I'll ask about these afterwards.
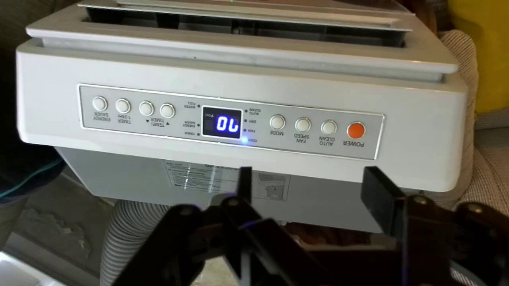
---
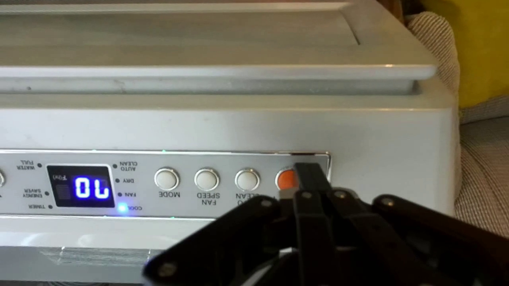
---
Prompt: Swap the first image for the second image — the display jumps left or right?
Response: left

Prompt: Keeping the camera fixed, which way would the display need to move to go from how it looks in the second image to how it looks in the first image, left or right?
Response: right

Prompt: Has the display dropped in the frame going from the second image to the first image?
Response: no

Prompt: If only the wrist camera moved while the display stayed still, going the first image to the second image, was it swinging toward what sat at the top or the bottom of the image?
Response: the top

